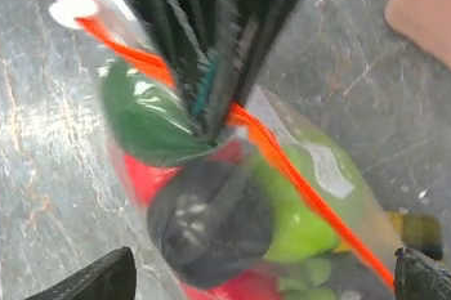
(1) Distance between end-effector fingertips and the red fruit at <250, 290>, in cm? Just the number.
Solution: 12.6
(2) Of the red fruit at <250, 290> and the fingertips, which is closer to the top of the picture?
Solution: the fingertips
